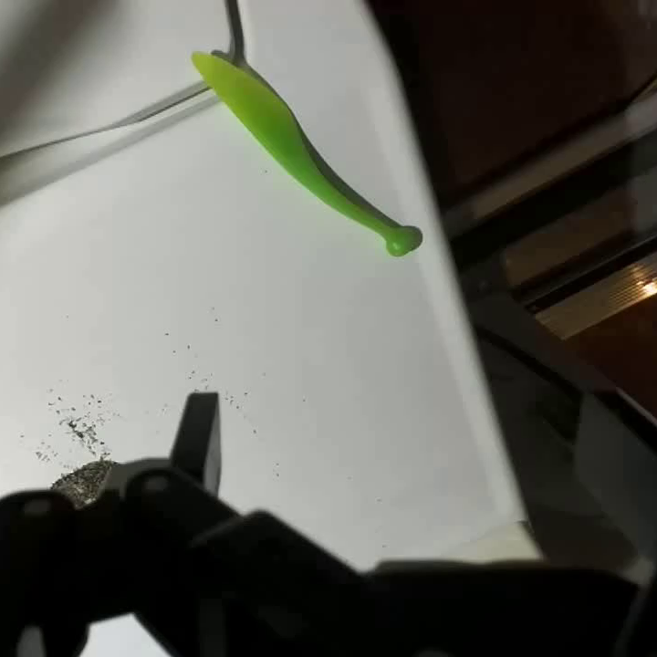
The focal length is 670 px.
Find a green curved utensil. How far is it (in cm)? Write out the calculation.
Pixel: (242, 89)
Endpoints: (197, 52), (407, 252)
Apparent size = √((407 − 197)² + (252 − 52)²) = 290 px
True size ≈ 17.8 cm
Distance from the camera = focal length × true size ÷ apparent size = 670 × 17.8 ÷ 290 = 41.1 cm
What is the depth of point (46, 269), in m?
0.409
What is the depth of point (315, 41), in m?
0.383
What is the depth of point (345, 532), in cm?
55.7
